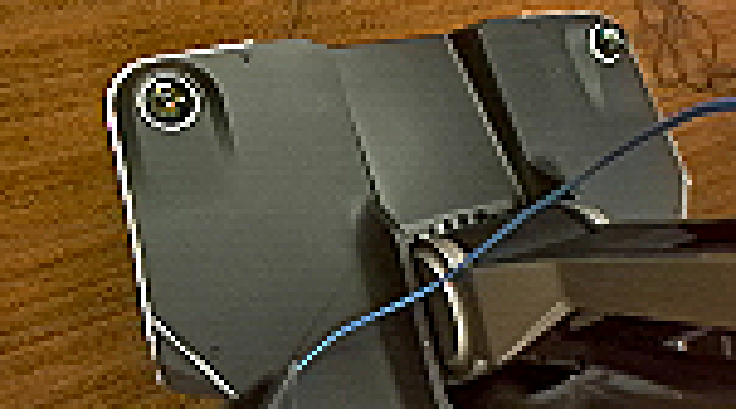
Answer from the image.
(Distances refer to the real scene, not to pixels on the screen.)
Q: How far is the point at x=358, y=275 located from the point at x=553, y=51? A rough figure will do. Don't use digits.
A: thirty-nine centimetres
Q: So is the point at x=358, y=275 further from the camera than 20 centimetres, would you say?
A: yes
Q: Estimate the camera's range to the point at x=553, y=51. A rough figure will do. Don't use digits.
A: fifty-six centimetres
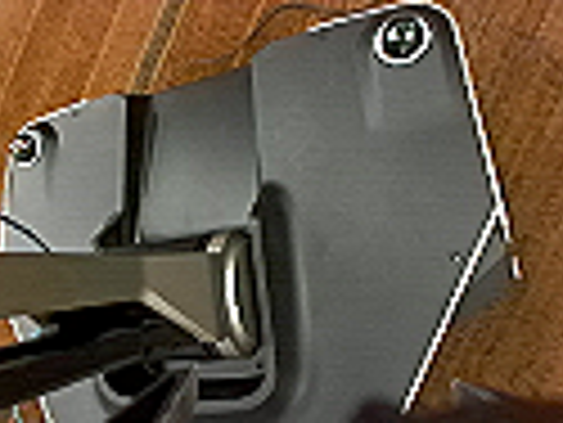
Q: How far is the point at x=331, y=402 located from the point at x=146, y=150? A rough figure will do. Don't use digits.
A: thirty-nine centimetres
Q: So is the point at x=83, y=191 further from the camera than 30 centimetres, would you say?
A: yes
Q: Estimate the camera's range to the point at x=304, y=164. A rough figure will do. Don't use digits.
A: forty-three centimetres
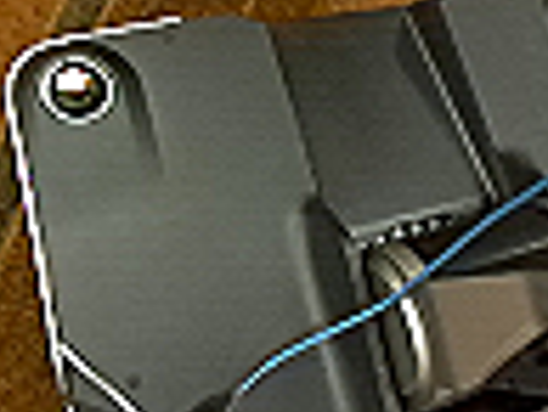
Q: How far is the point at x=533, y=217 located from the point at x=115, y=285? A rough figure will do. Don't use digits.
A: thirty-two centimetres
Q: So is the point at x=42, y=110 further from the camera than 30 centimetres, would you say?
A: yes
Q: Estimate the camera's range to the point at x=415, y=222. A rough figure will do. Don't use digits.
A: forty-seven centimetres
